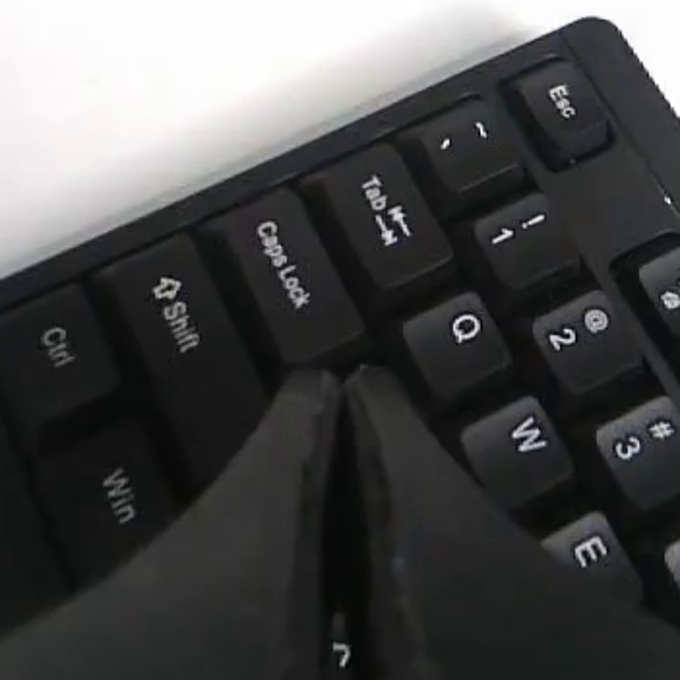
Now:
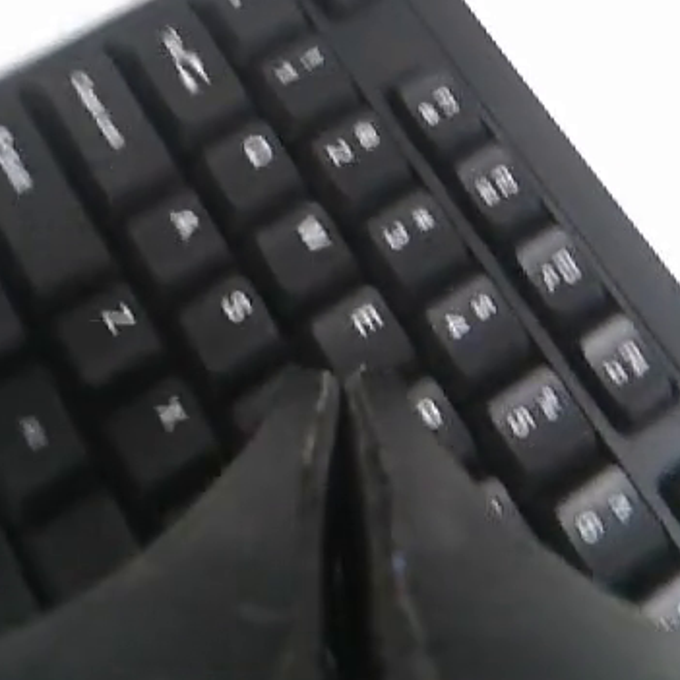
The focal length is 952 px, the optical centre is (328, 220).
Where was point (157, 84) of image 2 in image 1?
[353, 237]
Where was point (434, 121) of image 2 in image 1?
[678, 312]
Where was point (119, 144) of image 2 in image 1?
[302, 302]
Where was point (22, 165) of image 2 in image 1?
[192, 323]
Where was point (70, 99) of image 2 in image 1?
[252, 247]
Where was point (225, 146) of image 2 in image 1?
[427, 319]
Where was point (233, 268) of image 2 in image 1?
hidden
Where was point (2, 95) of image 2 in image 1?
[173, 233]
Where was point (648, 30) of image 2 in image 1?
out of view
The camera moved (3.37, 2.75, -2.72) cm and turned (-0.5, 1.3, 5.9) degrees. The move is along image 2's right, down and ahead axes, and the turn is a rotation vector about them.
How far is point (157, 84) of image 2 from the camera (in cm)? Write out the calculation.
Same point in image 1: (353, 237)
Lens distortion: small
With the camera's turn undone = (353, 237) rotated by (0.5, -1.3, -5.9) degrees = (333, 227)
Shift in x = 333 − 157 = 176 px
Pixels from centre = 333 − 328 = 5 px
Depth = (focal length × move right − pixels from centre × move ahead) / shift = (952 × 3.37 − 5 × (-2.72)) / 176 = (3208.24 − (-13.6)) / 176 = 3221.84 / 176 = 18.3 cm
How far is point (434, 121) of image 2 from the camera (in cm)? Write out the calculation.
Same point in image 1: (678, 312)
Lens distortion: small
With the camera's turn undone = (678, 312) rotated by (0.5, -1.3, -5.9) degrees = (661, 268)
Shift in x = 661 − 434 = 227 px
Pixels from centre = 661 − 328 = 333 px
Depth = (focal length × move right − pixels from centre × move ahead) / shift = (952 × 3.37 − 333 × (-2.72)) / 227 = (3208.24 − (-905.76)) / 227 = 4114 / 227 = 18.1 cm
